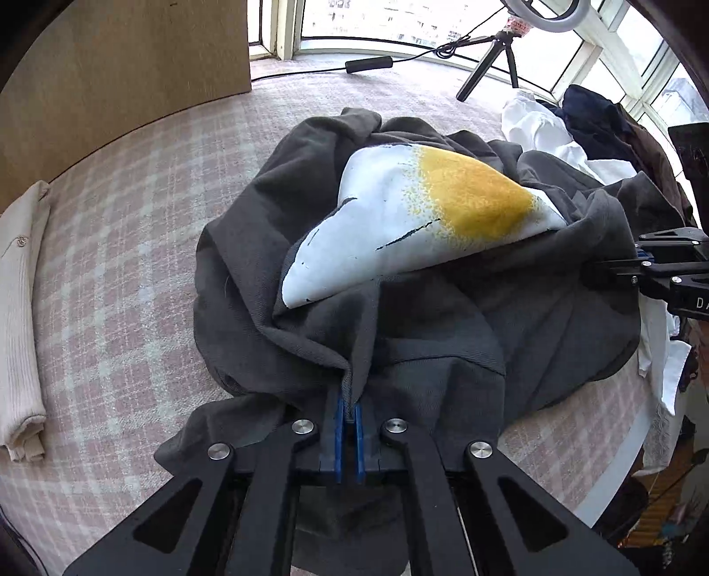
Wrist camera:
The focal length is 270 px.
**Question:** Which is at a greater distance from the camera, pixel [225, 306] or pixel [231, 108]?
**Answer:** Farther: pixel [231, 108]

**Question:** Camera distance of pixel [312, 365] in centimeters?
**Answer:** Its depth is about 10.7 centimetres.

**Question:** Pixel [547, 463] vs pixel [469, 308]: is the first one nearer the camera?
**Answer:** No.

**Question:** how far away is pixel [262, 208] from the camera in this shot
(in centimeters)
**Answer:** About 12.6 centimetres.

